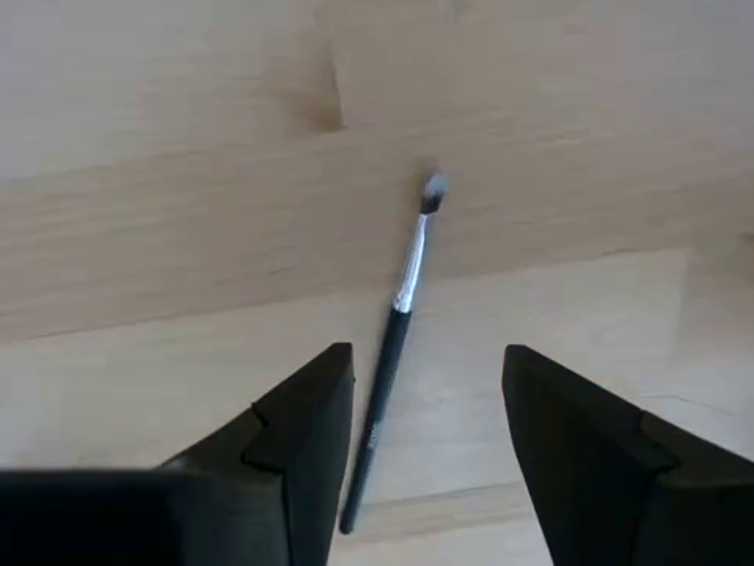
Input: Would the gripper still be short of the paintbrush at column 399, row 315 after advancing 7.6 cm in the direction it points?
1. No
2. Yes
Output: 1. No
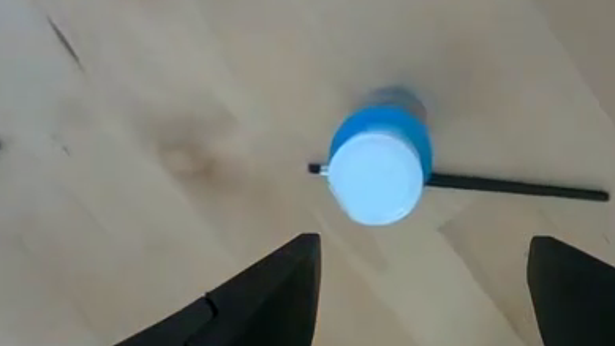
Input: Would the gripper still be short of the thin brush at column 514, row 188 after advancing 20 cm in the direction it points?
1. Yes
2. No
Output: 2. No
